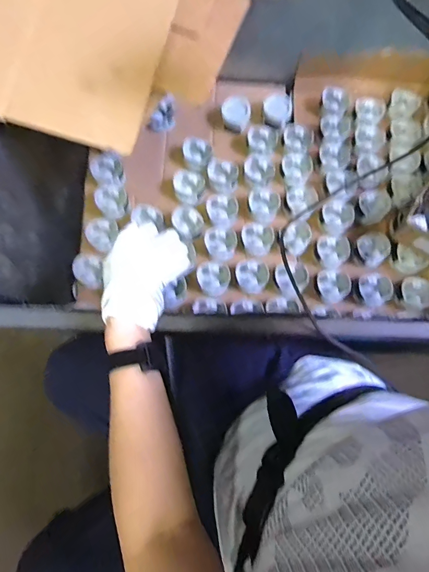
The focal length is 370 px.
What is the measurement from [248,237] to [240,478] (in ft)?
1.92

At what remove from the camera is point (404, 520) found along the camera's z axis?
218 millimetres

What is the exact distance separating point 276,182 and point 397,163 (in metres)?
0.30

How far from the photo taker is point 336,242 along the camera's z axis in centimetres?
88.5

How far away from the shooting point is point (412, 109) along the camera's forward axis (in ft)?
3.12

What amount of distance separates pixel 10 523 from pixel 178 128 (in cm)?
120.2

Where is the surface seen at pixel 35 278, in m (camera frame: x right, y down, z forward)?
(-0.541, -0.021, 1.122)

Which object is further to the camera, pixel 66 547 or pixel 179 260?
pixel 66 547

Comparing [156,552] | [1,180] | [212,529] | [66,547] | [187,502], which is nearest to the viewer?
[156,552]

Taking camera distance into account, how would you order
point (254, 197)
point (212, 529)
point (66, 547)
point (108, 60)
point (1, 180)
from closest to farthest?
point (212, 529) < point (108, 60) < point (66, 547) < point (254, 197) < point (1, 180)

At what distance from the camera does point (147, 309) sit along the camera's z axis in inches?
17.57

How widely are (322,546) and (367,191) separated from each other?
83.6 centimetres

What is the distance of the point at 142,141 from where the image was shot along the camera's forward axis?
98.0 cm

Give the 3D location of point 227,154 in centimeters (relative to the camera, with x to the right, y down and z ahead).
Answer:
(3.3, -34.2, 96.7)

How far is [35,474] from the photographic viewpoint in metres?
1.12

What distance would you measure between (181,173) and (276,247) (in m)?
0.30

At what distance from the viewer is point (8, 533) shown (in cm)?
104.4

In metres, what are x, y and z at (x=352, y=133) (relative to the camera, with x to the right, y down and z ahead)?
(0.354, -0.392, 0.953)

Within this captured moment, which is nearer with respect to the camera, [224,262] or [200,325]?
[200,325]

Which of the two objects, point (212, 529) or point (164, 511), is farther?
point (212, 529)

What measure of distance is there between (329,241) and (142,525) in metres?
0.72

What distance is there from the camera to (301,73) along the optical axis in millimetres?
1024

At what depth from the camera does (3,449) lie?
110.5 cm
